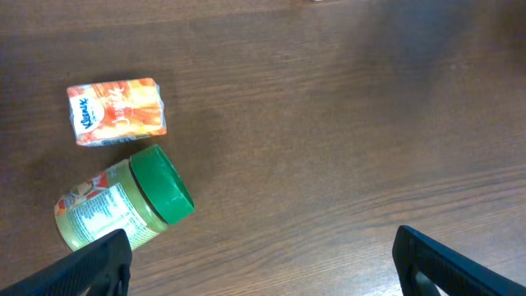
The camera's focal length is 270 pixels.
I'm about to grab the orange carton at [117, 108]. How wide is it?
(A) 5.4 cm
(B) 3.2 cm
Answer: (A)
Which is more close to camera, the orange carton at [117, 108] or the white label at [107, 213]?
(A) the orange carton
(B) the white label
Answer: (B)
